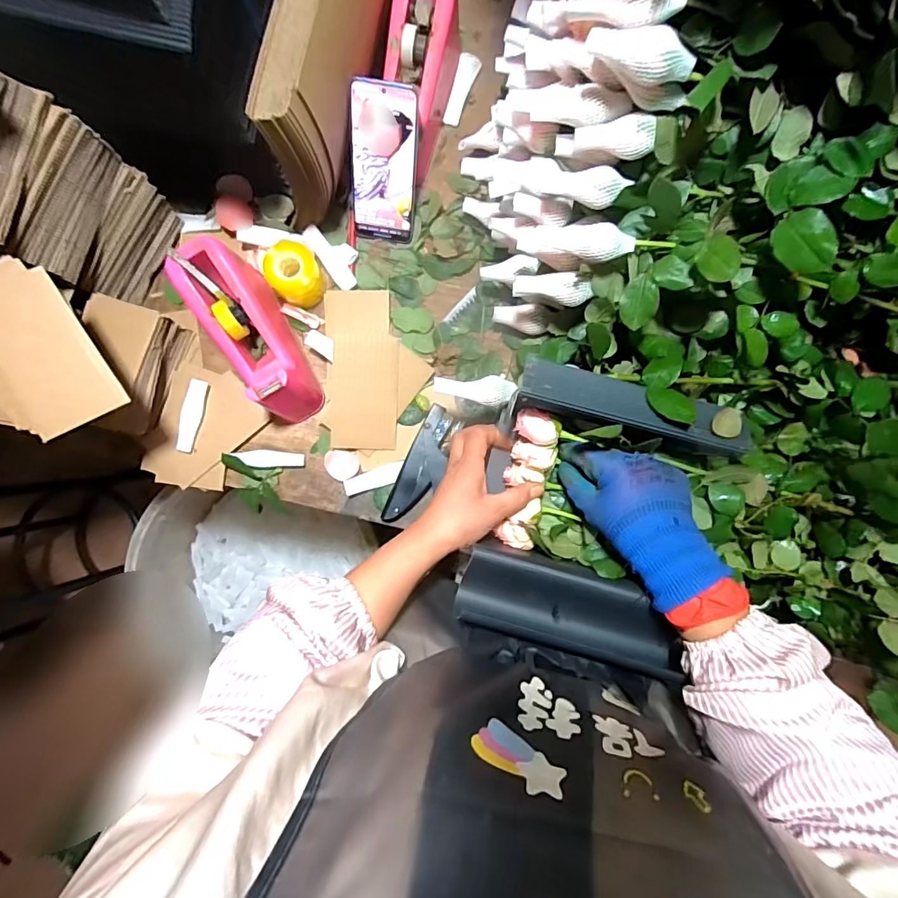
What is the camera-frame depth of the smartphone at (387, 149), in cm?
53.9
